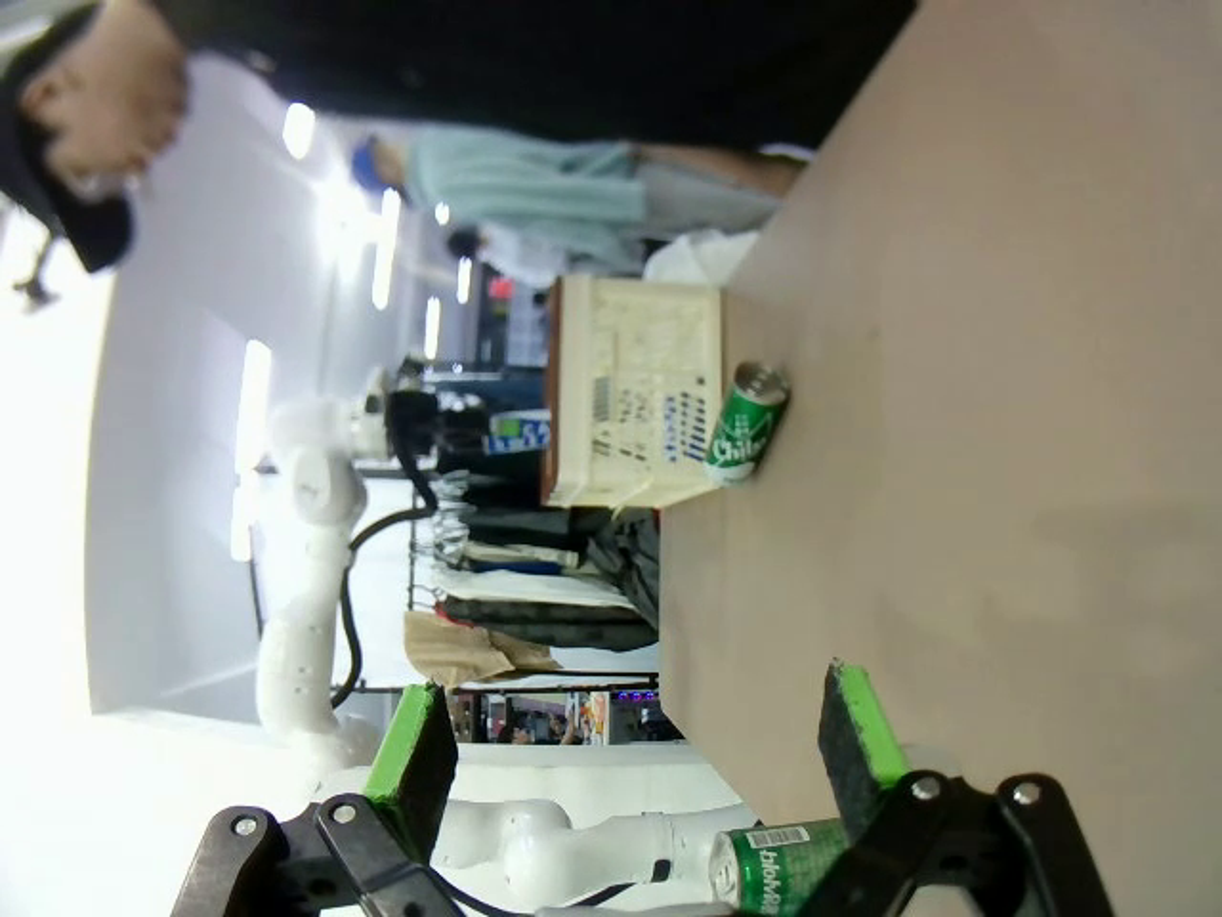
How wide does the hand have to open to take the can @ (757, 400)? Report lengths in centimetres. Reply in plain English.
To fit around the can @ (757, 400), the fingers should spread 5.1cm.
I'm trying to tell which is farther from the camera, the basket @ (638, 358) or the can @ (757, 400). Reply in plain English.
Of the basket @ (638, 358) and the can @ (757, 400), the camera is farther from the basket.
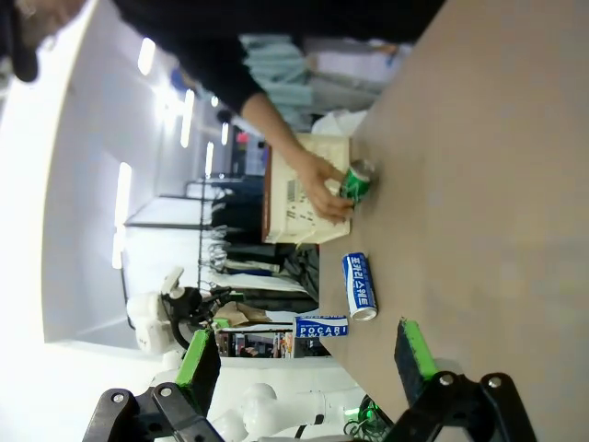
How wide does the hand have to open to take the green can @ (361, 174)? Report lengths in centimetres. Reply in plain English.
To fit around the green can @ (361, 174), the fingers should spread 5.2cm.
